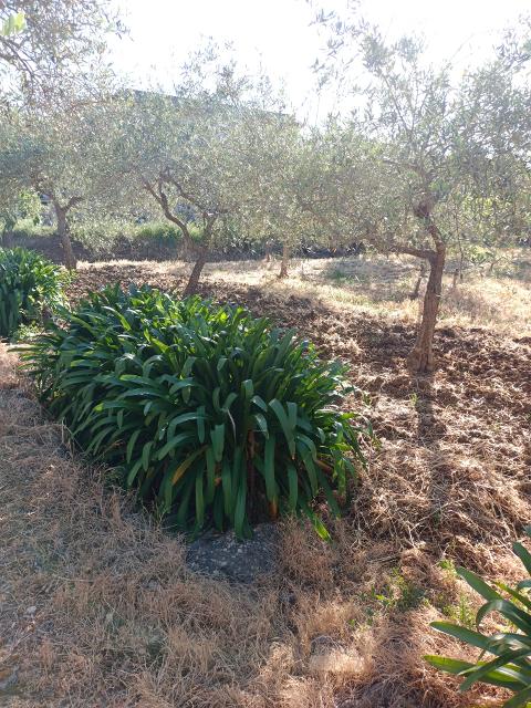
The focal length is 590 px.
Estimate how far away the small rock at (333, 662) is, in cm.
241.1
